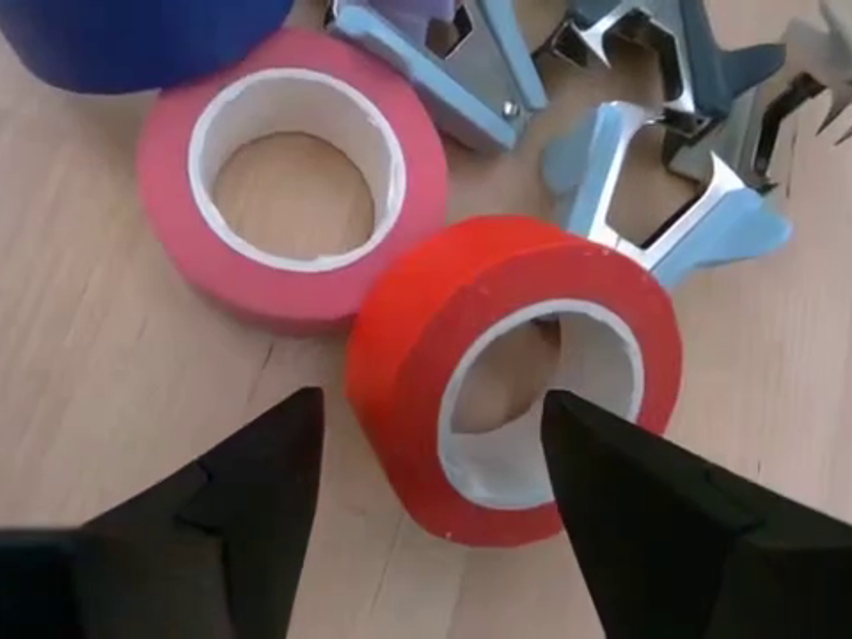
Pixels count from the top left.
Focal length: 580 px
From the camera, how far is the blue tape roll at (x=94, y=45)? around 10.1 cm
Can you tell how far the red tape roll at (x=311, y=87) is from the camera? around 12.0 cm
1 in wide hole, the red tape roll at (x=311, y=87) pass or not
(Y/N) N
